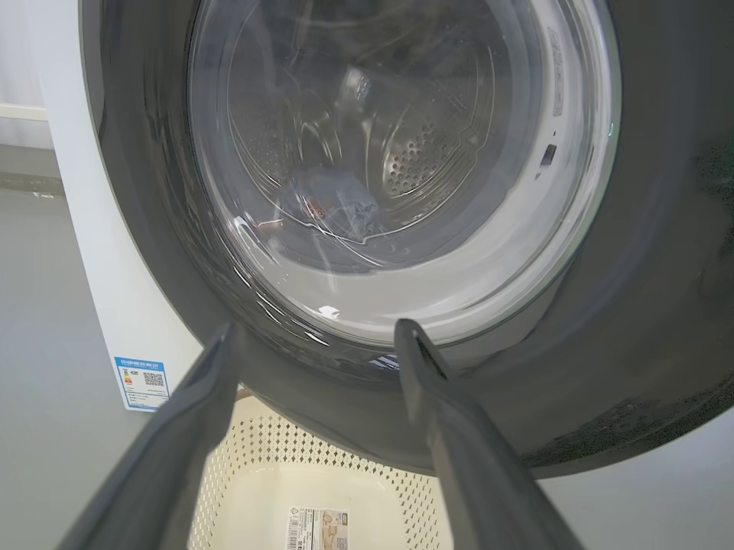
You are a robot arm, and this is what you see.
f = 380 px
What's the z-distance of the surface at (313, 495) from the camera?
497 millimetres.
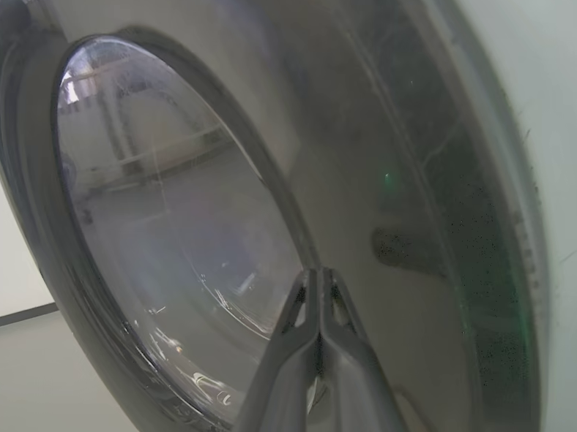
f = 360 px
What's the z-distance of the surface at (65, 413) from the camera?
838 millimetres.
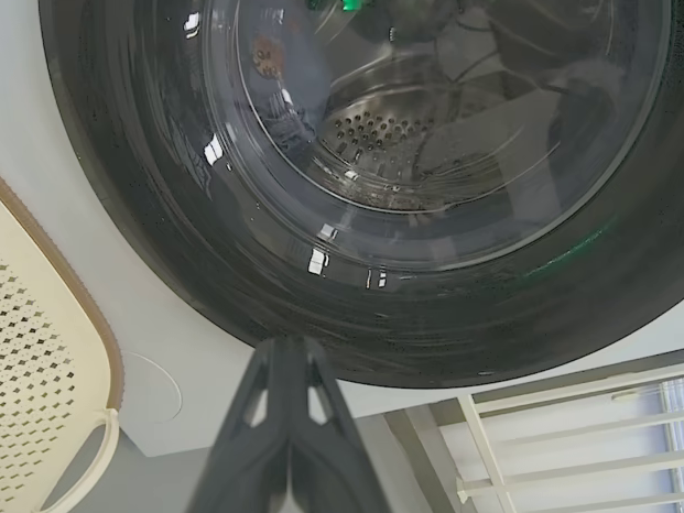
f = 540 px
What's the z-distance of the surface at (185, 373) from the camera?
520 millimetres.
